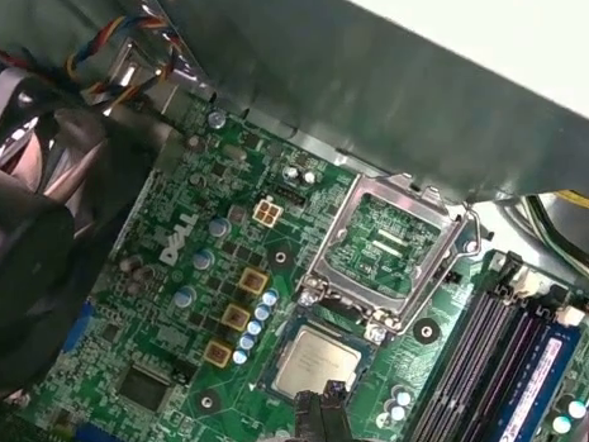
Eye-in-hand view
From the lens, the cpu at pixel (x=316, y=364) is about 0.225m away.
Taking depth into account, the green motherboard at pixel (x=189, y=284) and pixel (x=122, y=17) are 0.122m apart.
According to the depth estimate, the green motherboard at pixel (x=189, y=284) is 0.233m from the camera.
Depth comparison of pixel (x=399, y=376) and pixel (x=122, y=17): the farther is pixel (x=399, y=376).
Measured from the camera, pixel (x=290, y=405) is 0.230m away.
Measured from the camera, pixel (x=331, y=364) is 0.226m away.
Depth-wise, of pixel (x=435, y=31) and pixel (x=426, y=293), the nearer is pixel (x=435, y=31).
